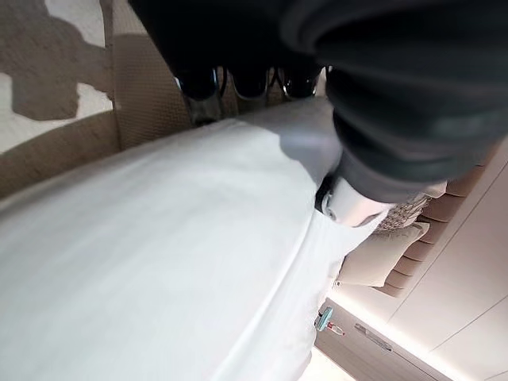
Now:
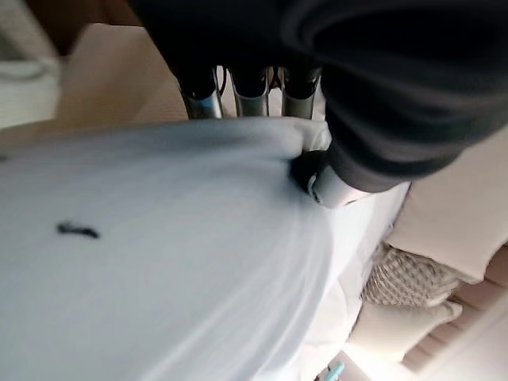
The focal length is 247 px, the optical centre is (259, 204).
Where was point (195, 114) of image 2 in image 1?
on the gripper
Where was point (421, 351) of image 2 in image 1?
[398, 273]
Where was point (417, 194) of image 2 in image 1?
hidden
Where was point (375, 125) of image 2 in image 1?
on the gripper
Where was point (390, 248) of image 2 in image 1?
hidden
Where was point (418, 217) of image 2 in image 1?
hidden
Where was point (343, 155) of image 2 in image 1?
on the gripper
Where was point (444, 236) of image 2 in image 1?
hidden
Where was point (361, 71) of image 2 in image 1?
on the gripper
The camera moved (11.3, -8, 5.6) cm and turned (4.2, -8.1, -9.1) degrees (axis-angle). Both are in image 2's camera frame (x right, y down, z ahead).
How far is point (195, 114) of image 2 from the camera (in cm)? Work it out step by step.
In image 1: it moves with the camera, so can't triangulate
Depth: about 12.5 cm
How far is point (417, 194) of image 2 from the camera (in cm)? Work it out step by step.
In image 1: hidden, so can't triangulate
Depth: about 69.9 cm
